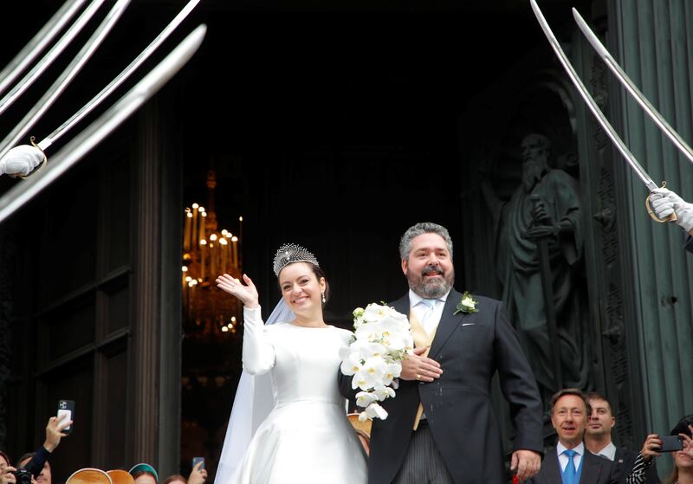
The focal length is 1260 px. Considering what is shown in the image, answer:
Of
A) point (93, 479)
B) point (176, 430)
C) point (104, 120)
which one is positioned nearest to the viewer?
point (104, 120)

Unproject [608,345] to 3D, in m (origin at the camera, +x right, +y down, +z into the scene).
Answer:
(2.11, 0.83, 10.14)

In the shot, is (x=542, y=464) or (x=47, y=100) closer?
(x=47, y=100)

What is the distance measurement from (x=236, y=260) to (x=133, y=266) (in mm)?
2677

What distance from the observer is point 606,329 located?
10.1 metres

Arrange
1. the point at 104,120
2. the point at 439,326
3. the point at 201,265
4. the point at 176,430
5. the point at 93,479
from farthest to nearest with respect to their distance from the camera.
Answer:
the point at 201,265 → the point at 176,430 → the point at 93,479 → the point at 439,326 → the point at 104,120

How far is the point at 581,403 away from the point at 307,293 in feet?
6.82

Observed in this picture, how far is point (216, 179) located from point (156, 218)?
95.9 inches

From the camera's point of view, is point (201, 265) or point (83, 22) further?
point (201, 265)

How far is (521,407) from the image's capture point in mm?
6367

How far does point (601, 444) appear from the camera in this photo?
26.9ft

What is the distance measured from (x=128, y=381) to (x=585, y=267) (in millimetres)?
4005

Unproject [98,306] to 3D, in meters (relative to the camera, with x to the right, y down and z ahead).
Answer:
(-2.22, 0.58, 11.30)

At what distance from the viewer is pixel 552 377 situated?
1066 cm

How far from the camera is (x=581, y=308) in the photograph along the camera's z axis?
10906 mm

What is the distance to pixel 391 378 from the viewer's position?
246 inches

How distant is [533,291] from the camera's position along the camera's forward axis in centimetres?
1111

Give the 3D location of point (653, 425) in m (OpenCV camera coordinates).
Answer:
(2.17, 1.30, 8.94)

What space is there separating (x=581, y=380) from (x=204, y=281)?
16.7 feet

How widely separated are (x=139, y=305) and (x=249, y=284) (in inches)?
171

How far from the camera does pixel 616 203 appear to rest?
996cm

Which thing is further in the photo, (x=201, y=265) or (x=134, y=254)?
(x=201, y=265)

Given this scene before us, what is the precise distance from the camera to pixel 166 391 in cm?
1081
